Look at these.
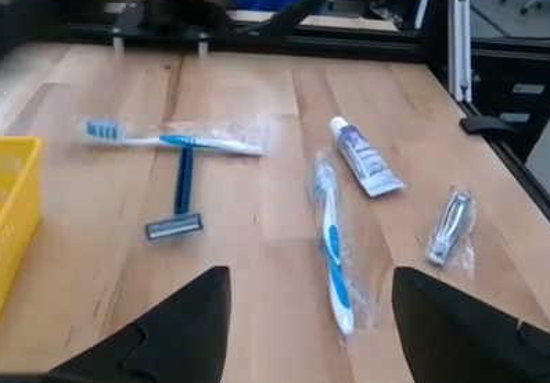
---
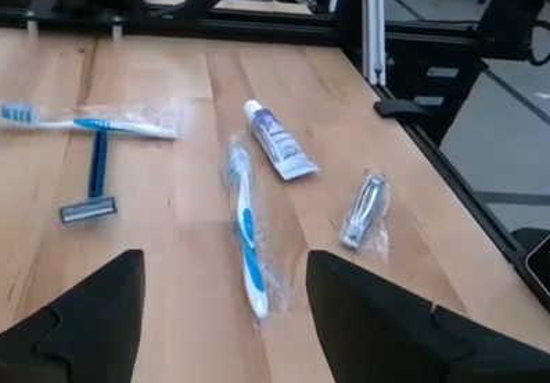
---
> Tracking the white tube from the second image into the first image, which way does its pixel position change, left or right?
Right.
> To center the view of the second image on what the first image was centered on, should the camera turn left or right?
Left.
